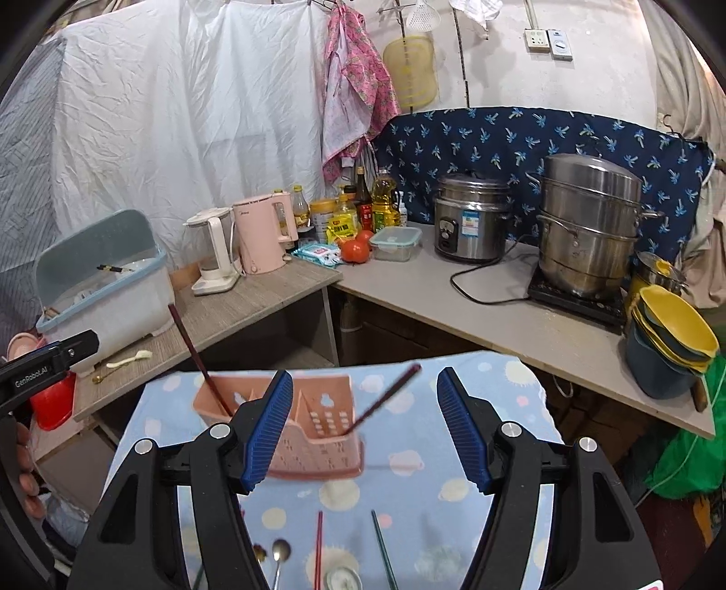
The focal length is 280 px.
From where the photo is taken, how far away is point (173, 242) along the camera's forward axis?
0.743m

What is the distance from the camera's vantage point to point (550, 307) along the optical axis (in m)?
0.594

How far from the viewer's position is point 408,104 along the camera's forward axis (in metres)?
1.055

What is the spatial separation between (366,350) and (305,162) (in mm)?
784

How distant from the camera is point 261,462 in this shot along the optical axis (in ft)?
0.234

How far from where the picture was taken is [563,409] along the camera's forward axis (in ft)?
1.846

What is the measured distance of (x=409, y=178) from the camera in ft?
3.903

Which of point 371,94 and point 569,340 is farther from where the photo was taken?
point 371,94

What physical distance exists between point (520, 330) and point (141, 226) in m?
0.953

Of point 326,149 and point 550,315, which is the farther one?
point 326,149

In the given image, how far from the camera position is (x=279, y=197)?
75.9 centimetres

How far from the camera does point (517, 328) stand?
0.542 metres

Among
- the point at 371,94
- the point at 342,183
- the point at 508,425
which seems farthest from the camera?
the point at 342,183

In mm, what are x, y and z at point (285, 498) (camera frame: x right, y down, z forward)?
(-107, 259, 302)

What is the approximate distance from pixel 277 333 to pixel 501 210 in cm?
95.9

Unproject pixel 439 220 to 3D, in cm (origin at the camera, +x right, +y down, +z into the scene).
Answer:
(23.3, -26.3, 83.1)

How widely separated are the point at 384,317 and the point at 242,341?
59.7cm

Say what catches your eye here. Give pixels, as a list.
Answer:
- green chopstick [384, 551]
